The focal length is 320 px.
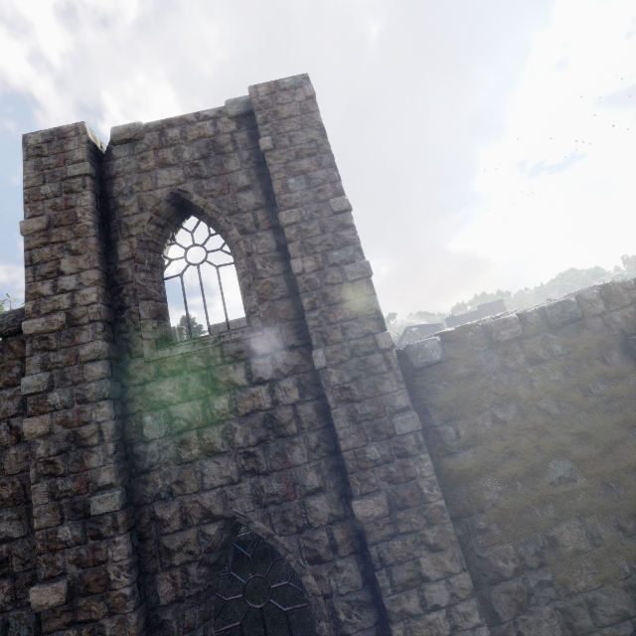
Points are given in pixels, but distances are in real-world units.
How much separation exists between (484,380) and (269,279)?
165 inches

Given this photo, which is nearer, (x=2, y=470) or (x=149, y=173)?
(x=2, y=470)

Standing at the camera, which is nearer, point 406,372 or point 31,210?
point 406,372

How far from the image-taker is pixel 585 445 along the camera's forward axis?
5.21 metres

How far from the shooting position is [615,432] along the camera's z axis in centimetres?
525

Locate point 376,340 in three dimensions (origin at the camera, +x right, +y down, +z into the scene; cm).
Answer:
(98, 38, 534)

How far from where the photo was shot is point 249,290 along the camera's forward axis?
5.92 metres

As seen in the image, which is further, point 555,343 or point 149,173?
point 149,173

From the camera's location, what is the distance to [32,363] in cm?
526

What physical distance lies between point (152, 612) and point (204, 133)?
850cm

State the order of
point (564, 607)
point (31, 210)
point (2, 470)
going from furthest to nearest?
point (31, 210) → point (2, 470) → point (564, 607)

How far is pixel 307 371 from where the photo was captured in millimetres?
5535

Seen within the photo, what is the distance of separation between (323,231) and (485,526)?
5.53 metres

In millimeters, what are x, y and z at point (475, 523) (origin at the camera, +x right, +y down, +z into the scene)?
(2473, 3222, 4992)

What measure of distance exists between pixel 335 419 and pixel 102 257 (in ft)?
16.9

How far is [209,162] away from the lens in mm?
6539

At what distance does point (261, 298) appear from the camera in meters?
5.84

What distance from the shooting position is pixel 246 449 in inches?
205

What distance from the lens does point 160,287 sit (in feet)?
20.4

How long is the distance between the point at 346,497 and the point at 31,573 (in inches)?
195

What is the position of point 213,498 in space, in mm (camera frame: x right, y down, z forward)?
(-1663, 2860, 5043)

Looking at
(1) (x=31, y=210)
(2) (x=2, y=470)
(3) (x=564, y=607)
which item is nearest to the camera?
(3) (x=564, y=607)

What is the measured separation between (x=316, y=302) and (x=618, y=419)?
213 inches
